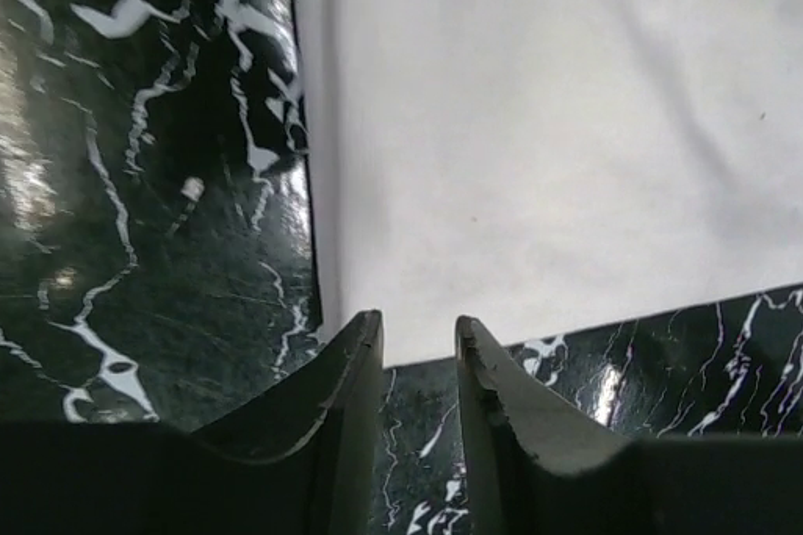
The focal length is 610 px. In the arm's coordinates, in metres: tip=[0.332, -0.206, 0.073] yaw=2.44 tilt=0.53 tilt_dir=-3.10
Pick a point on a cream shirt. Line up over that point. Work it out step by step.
Cream shirt: at (597, 107)
Spot straight below the gripper: (351, 231)
Error right in the image ≈ 0.086 m
Error up in the image ≈ 0.032 m
Image right, in the arm's axes = (cos(yaw), sin(yaw)) = (cos(2.44), sin(2.44)) = (-0.764, 0.645)
Image up, in the arm's axes = (-sin(yaw), cos(yaw)) = (-0.645, -0.764)
Move = error right × image right + error up × image up = 0.086 × (-0.764, 0.645) + 0.032 × (-0.645, -0.764) = (-0.086, 0.031) m
Target = tip + move = (0.332, -0.206) + (-0.086, 0.031) = (0.246, -0.175) m
Length of the move = √((-0.086)² + 0.031²) = 0.091 m
Lined up before the move (within 0.02 m)? 0.091 ≥ 0.02, so no
